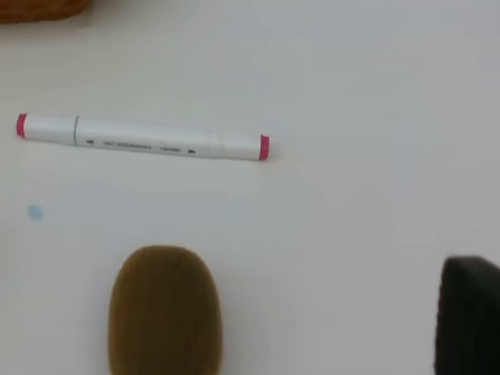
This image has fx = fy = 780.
- Would a sideways shift to the camera's right take the gripper toward or away from the marker near [67, 130]?
- Away from
- Which way should I push the brown kiwi near [164, 314] to get it farther from the marker near [67, 130]: left or right, from the camera's view?
- Right
